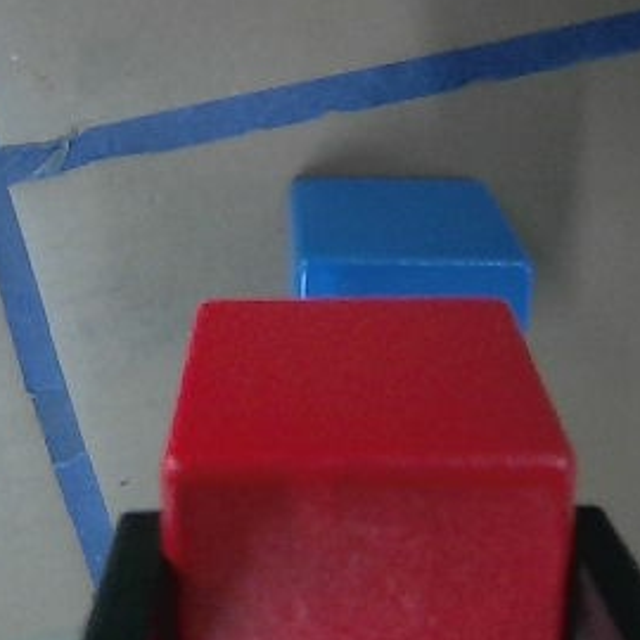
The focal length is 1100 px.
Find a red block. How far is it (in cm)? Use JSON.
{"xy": [370, 465], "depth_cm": 13.1}
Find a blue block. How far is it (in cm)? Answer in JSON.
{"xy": [370, 235], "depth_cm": 23.8}
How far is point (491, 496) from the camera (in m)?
0.131
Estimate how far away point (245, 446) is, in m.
0.135
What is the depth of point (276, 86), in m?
0.264
